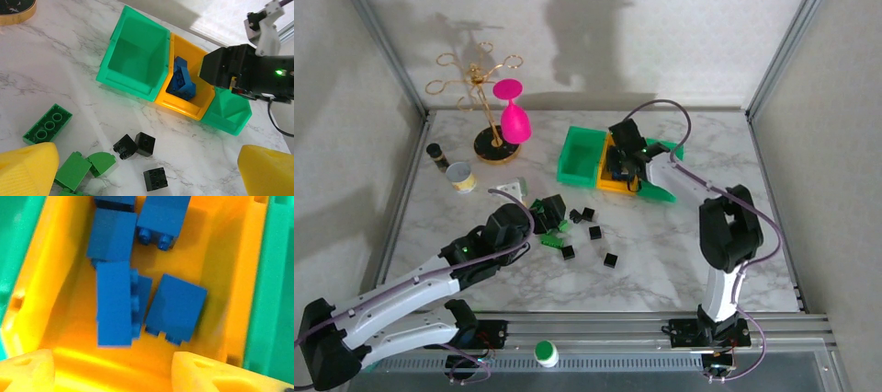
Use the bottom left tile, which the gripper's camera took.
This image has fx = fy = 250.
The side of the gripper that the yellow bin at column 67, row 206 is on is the left.
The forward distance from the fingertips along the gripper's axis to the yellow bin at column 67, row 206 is 8.7 cm.
